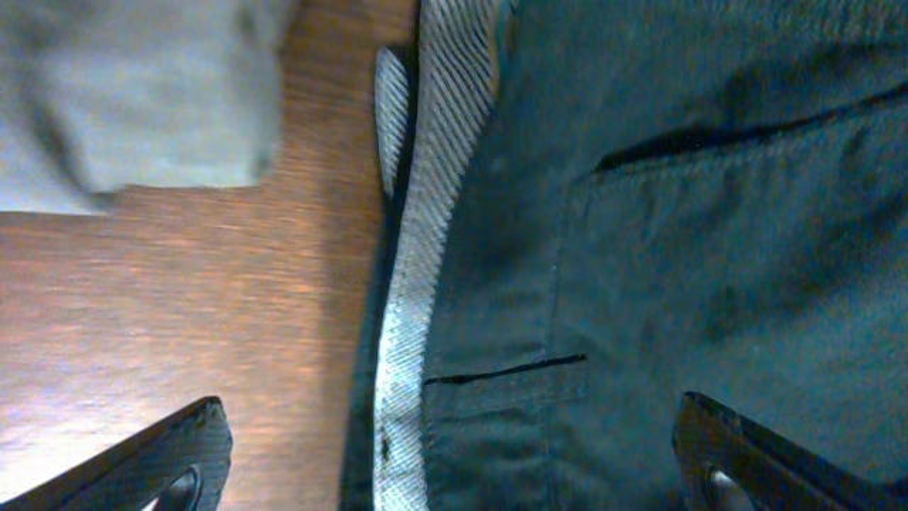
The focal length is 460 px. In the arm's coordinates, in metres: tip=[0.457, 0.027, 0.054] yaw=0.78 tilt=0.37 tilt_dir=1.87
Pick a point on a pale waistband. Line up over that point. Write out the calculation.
Pale waistband: pixel (432, 256)
Spot straight below the gripper: (421, 337)
Gap right in the picture ~ 0.003 m
Gap up in the picture ~ 0.026 m
Picture right, in the arm's axes = (cos(yaw), sin(yaw)) = (cos(0.78), sin(0.78)) = (0.711, 0.703)
Picture up, in the arm's axes = (-sin(yaw), cos(yaw)) = (-0.703, 0.711)
Move = gap right * picture right + gap up * picture up = 0.003 * (0.711, 0.703) + 0.026 * (-0.703, 0.711) = (-0.016, 0.021) m
Goal = tip + move = (0.457, 0.027) + (-0.016, 0.021) = (0.441, 0.048) m
Length of the move = sqrt((-0.016)**2 + 0.021**2) = 0.026 m
Already lined up (within 0.02 m)? 0.026 >= 0.02, so no
